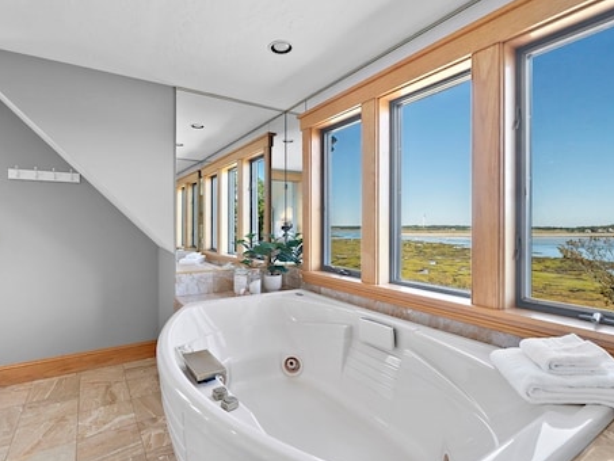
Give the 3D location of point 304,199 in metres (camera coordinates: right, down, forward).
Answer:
(-0.04, -0.26, 2.74)

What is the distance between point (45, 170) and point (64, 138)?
602 mm

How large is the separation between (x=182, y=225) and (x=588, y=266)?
250 cm

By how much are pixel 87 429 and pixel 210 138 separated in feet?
7.64

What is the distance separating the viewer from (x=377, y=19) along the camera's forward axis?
1.69m

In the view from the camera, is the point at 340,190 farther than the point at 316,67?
Yes

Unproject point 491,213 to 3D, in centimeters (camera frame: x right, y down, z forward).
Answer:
(82, -8, 156)

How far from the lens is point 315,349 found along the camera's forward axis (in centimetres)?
211

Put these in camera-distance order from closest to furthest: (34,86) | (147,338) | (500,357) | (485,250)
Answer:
1. (500,357)
2. (485,250)
3. (34,86)
4. (147,338)

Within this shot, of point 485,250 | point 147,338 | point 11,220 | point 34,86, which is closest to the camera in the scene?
point 485,250

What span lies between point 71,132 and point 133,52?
688mm

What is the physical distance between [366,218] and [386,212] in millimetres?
135

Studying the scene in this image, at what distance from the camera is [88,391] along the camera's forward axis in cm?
224

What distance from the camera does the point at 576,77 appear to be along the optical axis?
1442 mm

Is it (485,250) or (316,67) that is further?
(316,67)

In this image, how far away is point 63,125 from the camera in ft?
6.71

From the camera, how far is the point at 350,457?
1507 mm

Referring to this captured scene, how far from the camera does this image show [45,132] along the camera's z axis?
2.00m

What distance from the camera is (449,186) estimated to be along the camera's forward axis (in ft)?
6.28

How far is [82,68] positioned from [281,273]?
2086 millimetres

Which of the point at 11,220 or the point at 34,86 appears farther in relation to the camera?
the point at 11,220

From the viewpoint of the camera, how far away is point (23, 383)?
2.32 metres

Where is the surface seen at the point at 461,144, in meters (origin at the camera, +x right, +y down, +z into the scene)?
(0.83, -0.47, 1.86)
